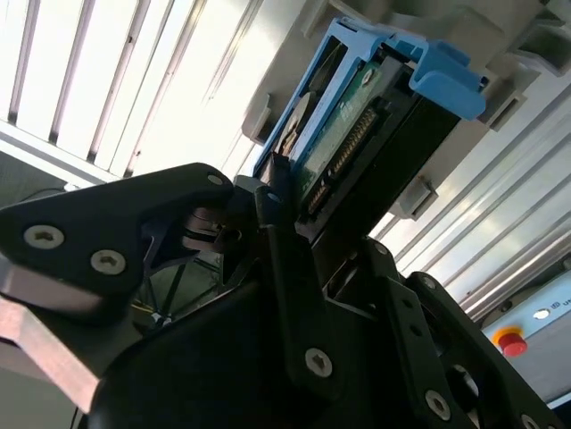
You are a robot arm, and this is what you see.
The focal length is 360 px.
point [358, 359]/the disk located at [357, 116] farther from lens: the disk located at [357, 116]
est. distance point [358, 359] to the disk located at [357, 116]: 7.7 cm
Euclidean distance point [142, 53] to point [156, 142]: 8.5 cm
Euclidean distance point [405, 219] to point [404, 63]: 31.2 cm
depth at point [313, 97]: 18.4 cm
3D dist point [313, 97] to point [79, 206]: 13.6 cm
